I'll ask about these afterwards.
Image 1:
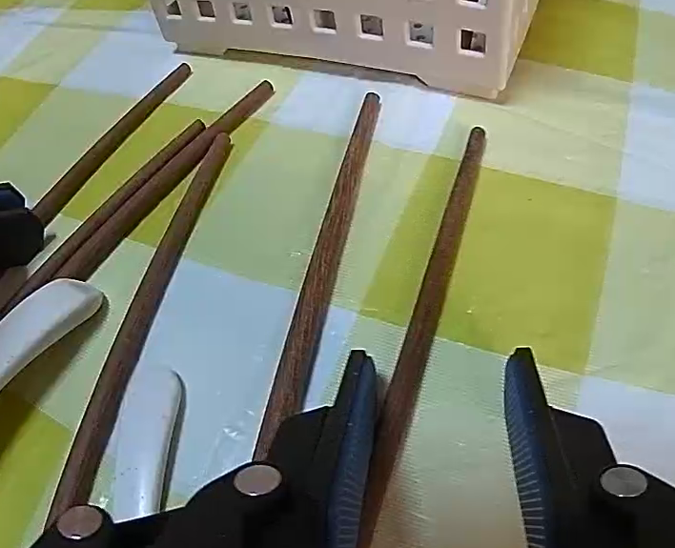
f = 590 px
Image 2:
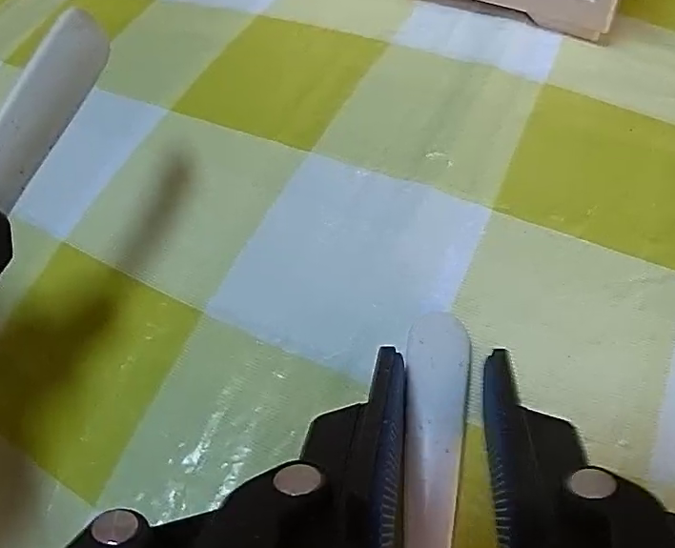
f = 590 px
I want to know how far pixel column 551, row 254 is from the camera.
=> It's 0.146 meters away.
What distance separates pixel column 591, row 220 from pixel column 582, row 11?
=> Straight line: 0.084 meters.
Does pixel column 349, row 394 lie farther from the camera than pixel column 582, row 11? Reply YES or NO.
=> NO
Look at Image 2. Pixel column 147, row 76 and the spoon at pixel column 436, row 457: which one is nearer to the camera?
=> the spoon at pixel column 436, row 457
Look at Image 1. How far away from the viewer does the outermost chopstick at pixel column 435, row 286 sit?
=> 0.147 meters or so.
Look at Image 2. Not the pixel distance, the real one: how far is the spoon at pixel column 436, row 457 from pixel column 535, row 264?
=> About 0.057 meters.
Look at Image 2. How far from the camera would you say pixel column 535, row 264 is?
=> Estimated at 0.145 meters.
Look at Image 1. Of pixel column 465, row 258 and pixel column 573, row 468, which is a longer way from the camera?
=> Pixel column 465, row 258 is further away.
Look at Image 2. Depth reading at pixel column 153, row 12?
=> Maybe 0.229 meters.
